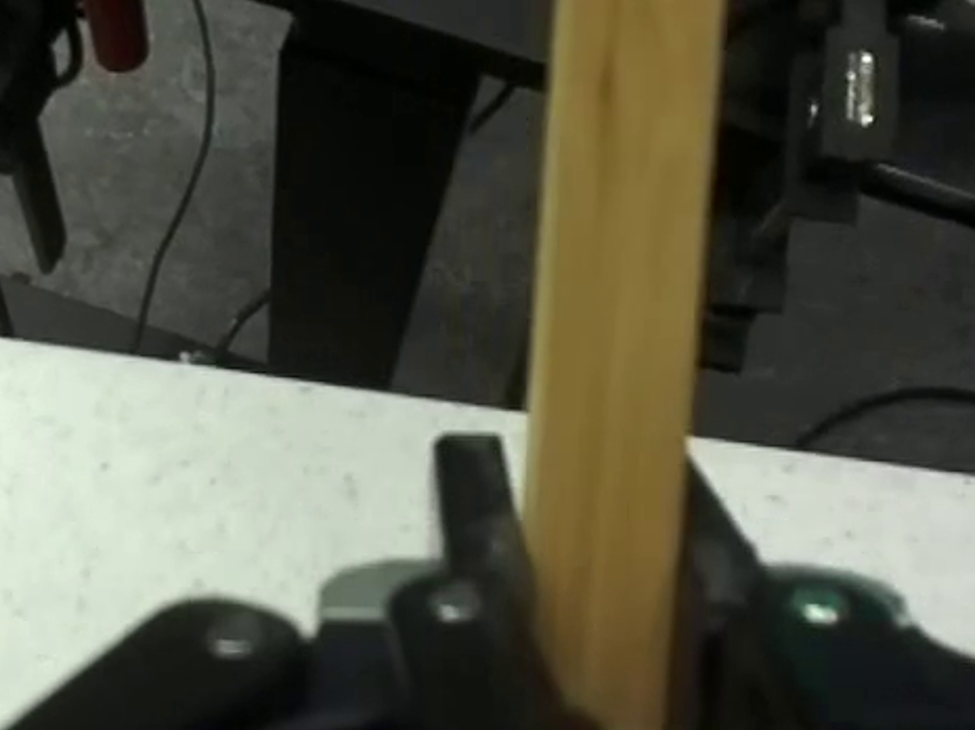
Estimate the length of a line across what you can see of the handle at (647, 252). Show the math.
Real size ≈ 1.4 cm
Edges: (537, 245), (708, 256)
Size in pixels = √((708 − 537)² + (256 − 245)²) = 171 px
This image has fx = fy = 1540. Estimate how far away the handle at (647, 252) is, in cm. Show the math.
Depth = focal length × real size / size in pixels = 1540 × 1.4 / 171 = 12.6 cm
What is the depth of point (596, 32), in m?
0.128
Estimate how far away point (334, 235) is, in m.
0.734
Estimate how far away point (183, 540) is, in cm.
31.9
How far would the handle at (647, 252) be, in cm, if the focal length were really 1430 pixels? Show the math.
Depth = focal length × real size / size in pixels = 1430 × 1.4 / 171 = 11.7 cm
